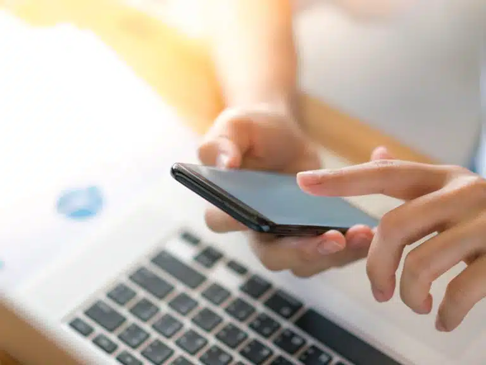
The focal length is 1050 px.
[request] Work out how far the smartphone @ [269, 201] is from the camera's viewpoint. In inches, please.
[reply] 22.5in
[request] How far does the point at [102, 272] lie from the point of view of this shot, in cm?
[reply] 61.7cm
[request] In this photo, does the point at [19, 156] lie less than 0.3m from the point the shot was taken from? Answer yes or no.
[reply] no
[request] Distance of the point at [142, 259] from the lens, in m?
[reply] 0.624m
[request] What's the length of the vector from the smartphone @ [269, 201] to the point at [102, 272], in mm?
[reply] 115mm
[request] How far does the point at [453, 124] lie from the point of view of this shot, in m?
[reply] 0.850m
